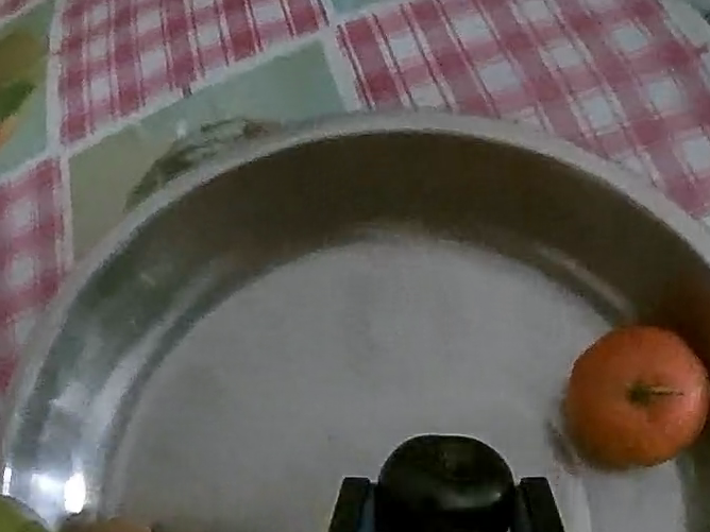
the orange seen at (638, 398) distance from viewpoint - 151 mm
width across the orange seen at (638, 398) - 36 mm
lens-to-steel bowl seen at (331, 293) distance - 196 mm
